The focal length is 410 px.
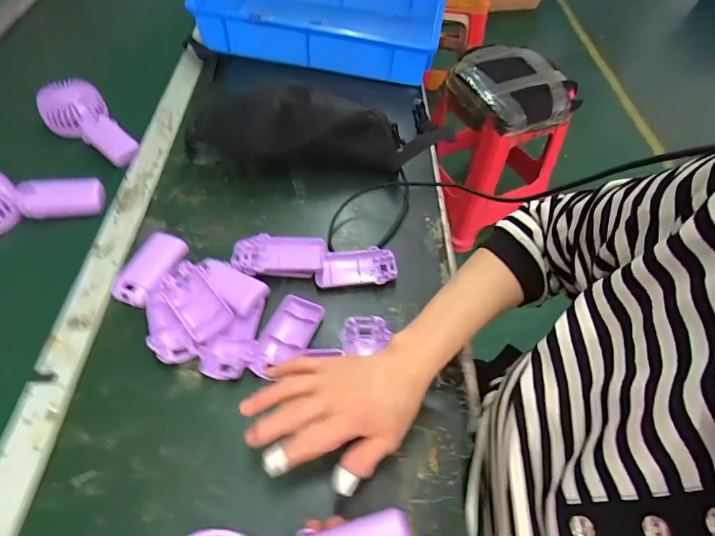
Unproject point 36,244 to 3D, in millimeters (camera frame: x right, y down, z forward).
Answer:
(-424, -31, 546)

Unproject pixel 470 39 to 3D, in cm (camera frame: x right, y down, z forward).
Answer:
(50.7, -102.1, 184.9)

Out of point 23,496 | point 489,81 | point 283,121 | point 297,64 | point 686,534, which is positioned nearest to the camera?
point 686,534

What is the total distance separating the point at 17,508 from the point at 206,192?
1.256ft

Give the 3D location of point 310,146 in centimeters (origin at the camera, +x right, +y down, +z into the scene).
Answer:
(-6.6, -17.0, 57.7)

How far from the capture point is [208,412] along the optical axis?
1.282 ft

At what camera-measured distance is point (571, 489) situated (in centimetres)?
23.7

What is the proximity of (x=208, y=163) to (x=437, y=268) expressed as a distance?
1.194ft

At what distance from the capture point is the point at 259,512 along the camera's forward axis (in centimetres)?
35.3

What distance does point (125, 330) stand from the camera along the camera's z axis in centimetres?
44.6

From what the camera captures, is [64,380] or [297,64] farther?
[297,64]

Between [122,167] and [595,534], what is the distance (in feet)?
2.204

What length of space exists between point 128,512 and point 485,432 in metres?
0.316

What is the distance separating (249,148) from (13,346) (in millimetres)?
397

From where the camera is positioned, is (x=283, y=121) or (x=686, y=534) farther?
(x=283, y=121)

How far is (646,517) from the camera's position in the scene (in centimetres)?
20.2

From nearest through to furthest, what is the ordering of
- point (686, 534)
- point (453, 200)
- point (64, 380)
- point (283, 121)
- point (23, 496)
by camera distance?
point (686, 534) < point (23, 496) < point (64, 380) < point (283, 121) < point (453, 200)

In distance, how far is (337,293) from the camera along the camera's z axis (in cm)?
48.4

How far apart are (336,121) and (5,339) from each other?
1.680ft

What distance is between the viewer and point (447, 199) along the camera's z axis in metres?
1.358

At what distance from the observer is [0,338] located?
521mm

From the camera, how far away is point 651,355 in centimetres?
23.2

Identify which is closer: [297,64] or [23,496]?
[23,496]
